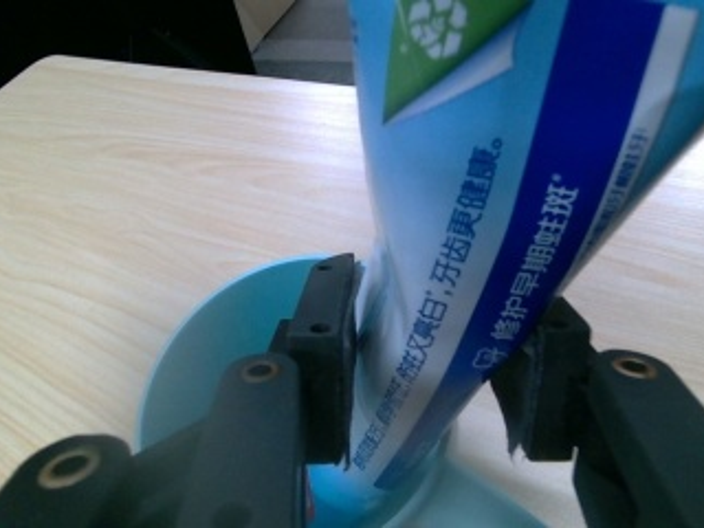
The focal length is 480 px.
hey which is further back, the surface at column 493, row 427 or the blue toothpaste tube at column 502, row 221
the surface at column 493, row 427
Estimate the extra distance from the camera to the surface at column 14, row 172 compared with the surface at column 216, row 416. I need it in centimetres.
36.4 cm
Give me the range from the camera to the mug at column 207, row 342. I need it in centimetres.
15.2 cm
The surface at column 667, row 298 and the surface at column 317, row 337: which one is nearer to the camera?
the surface at column 317, row 337
What depth does the camera see the surface at column 9, row 236 at in centimetres?
37.3 cm
From where this photo was taken, how far away is the surface at column 78, row 93 in centimetres?
48.3 cm
